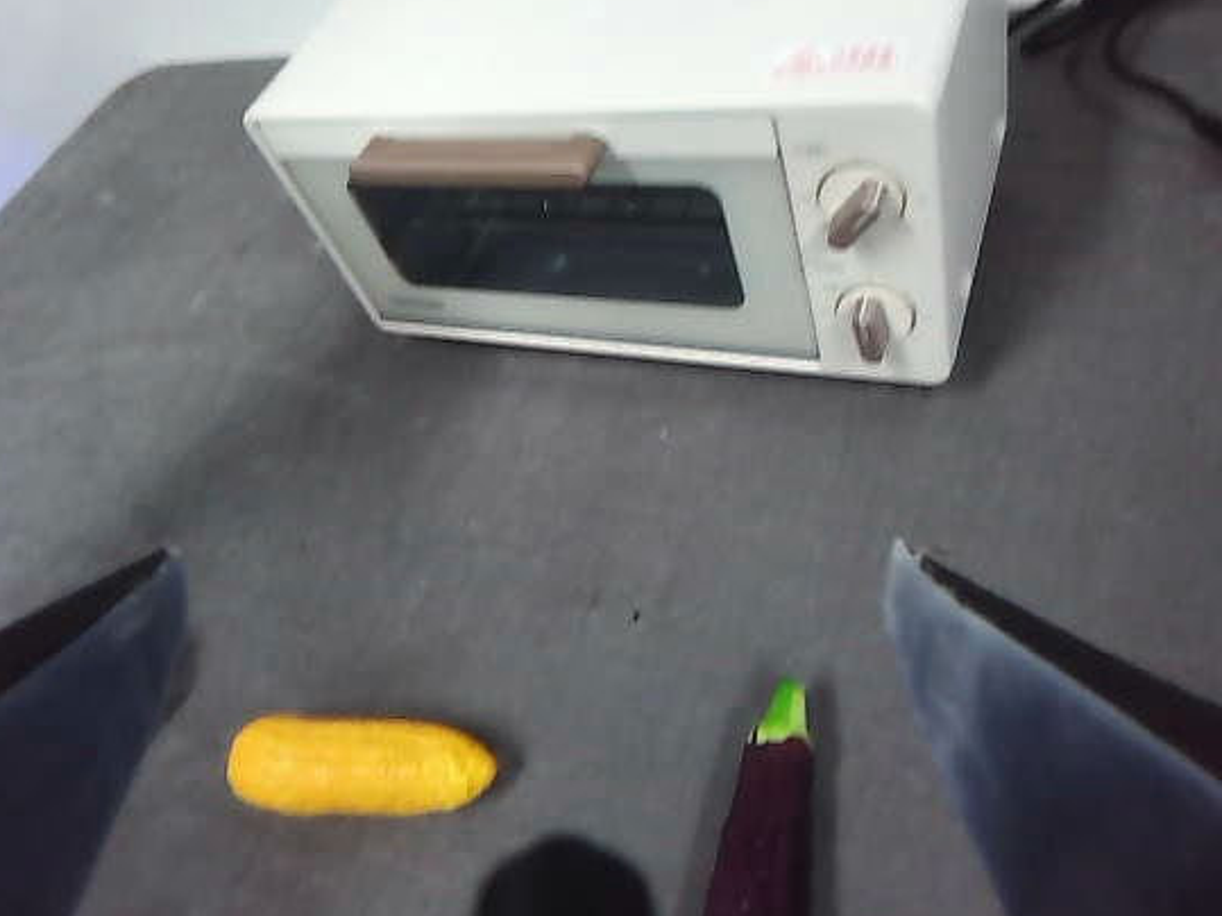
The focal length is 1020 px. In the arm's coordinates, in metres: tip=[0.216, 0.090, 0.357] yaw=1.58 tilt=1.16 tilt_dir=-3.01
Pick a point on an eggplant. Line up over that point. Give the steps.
Eggplant: pixel (769, 835)
Spot straight below the gripper: below the image
Offset right in the image ≈ 0.010 m
Offset up in the image ≈ 0.080 m
Image right, in the arm's axes = (cos(yaw), sin(yaw)) = (cos(1.58), sin(1.58)) = (-0.009, 1.000)
Image up, in the arm's axes = (-sin(yaw), cos(yaw)) = (-1.000, -0.009)
Move = offset right × image right + offset up × image up = 0.010 × (-0.009, 1.000) + 0.080 × (-1.000, -0.009) = (-0.080, 0.009) m
Goal = tip + move = (0.216, 0.090) + (-0.080, 0.009) = (0.136, 0.099) m
Length of the move = √((-0.080)² + 0.009²) = 0.081 m
Lined up to begin with (within 0.02 m)? 0.081 ≥ 0.02, so no
